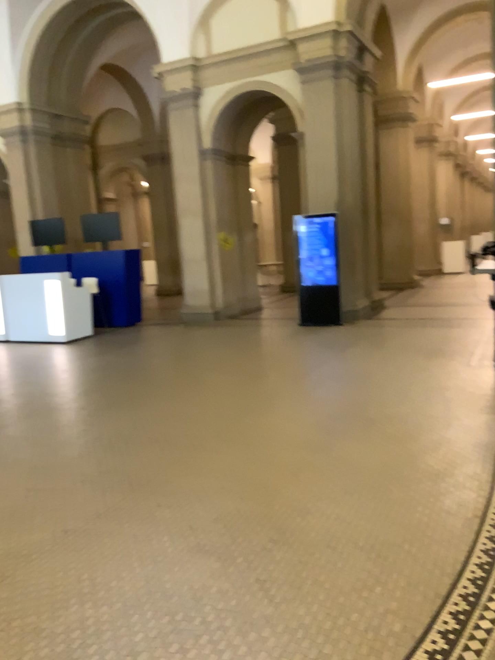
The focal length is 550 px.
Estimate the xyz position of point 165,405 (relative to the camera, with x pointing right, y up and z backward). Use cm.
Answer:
(-75, -69, -498)

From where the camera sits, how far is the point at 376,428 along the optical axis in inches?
160

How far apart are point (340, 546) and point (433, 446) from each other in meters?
1.37

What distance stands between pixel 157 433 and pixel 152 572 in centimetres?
185

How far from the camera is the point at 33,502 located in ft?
10.6

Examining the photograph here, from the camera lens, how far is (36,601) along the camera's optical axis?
232cm

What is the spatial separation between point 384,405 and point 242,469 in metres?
1.59

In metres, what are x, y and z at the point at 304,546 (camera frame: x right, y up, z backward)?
(0.26, -1.02, -2.57)

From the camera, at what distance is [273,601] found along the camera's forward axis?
86.7 inches

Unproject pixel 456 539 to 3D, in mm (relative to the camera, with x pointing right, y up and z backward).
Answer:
(957, -971, -2545)

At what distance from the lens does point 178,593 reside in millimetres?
2299

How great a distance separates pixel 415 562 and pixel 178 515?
1231 millimetres

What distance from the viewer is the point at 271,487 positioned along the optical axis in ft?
10.6

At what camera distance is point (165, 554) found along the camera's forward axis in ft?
8.50

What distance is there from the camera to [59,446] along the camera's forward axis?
4.12m

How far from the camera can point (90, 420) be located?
4672mm
